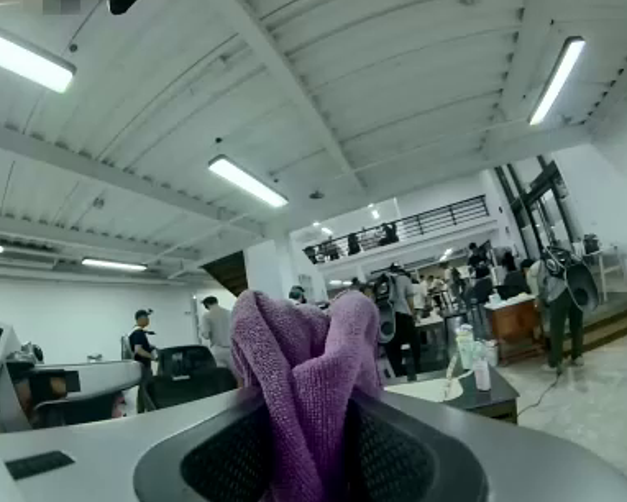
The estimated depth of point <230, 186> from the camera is 2.91 m.
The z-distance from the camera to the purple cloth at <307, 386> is 0.08 m.
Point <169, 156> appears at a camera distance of 2.12 m.
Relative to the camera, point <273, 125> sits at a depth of 2.10 m.
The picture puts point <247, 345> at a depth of 0.09 m.
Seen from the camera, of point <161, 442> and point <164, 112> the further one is point <164, 112>.
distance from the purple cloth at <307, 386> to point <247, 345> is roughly 0.03 m
